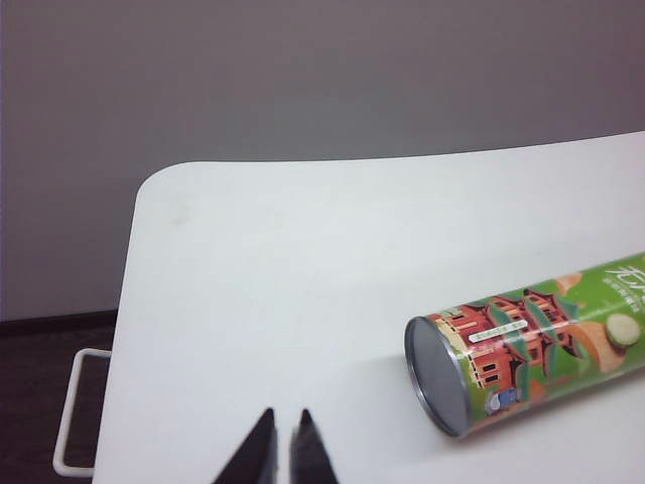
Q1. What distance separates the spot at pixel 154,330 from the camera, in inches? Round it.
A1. Looks like 13 in.

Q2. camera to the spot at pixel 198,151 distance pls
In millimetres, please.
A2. That's 844 mm.

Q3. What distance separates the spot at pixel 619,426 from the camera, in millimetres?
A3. Depth: 271 mm.

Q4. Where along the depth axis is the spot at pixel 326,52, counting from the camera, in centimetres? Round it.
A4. About 75 cm from the camera.

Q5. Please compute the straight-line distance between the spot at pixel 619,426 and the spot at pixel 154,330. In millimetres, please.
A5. Straight line: 303 mm.

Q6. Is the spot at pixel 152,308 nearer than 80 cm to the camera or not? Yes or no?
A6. Yes.

